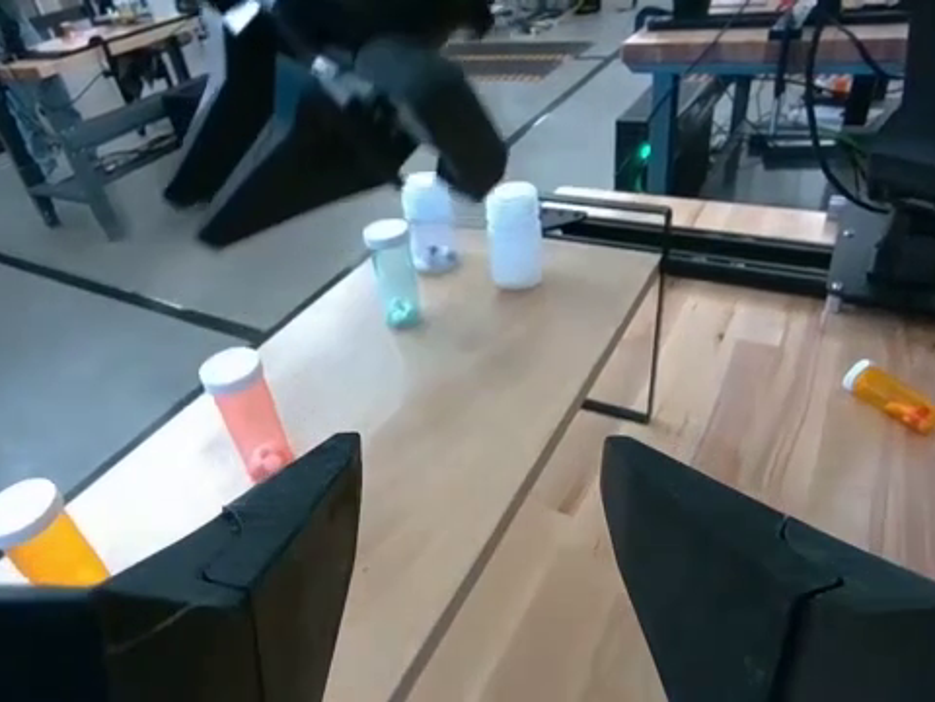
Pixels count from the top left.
offset from gripper axis to the white bottle at pixel x=513, y=205:
1.4 inches right; 0.4 inches up.
finger-to-pink medicine bottle at pixel x=230, y=371 gap:
7.7 inches.
the ribbed white cap at pixel x=24, y=509 approach depth from the jaw tips:
3.6 inches.
the ribbed white cap at pixel x=24, y=509 lateral side relative to the gripper:
Left.
the white bottle at pixel x=513, y=205 forward separation from fingertips along the tool axis:
11.8 inches.
Up/down (gripper camera) from the gripper's centerline to the ribbed white cap at pixel x=24, y=509:
Down.
